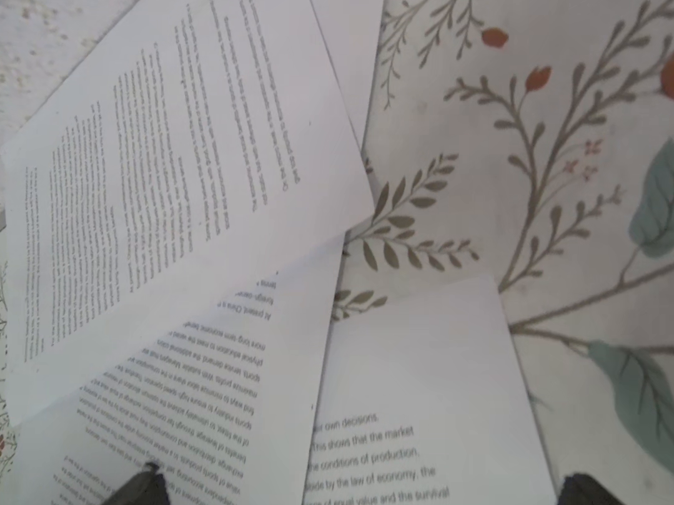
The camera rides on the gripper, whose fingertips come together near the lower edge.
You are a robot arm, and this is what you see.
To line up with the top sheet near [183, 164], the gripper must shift left.
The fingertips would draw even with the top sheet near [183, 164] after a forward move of 17.0 cm.
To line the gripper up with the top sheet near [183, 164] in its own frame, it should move 9.8 cm left and 2.7 cm up.
